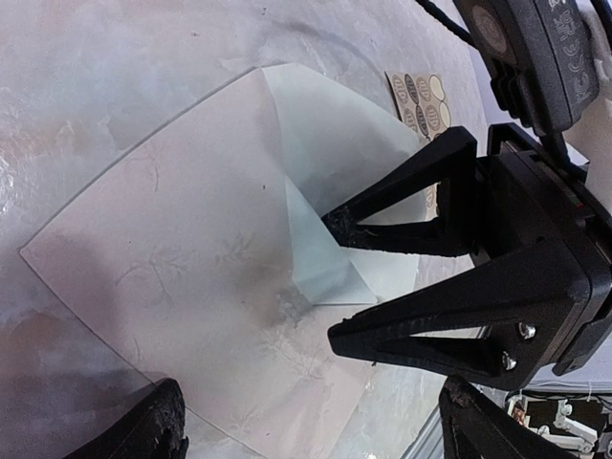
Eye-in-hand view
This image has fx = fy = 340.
Prompt: Between the spot at <341, 132> and the spot at <492, 286>, which is at greater depth? Tell me briefly.
Response: That's the spot at <341, 132>.

Prompt: Taking depth into account, what's the distance between the spot at <449, 414> and the spot at <341, 132>? Tell me briefly.
Response: Straight line: 14.1 centimeters.

Prompt: Please tell me the depth of the spot at <449, 414> as seen from the camera. Tell me briefly.
Response: The spot at <449, 414> sits about 8.5 centimeters away.

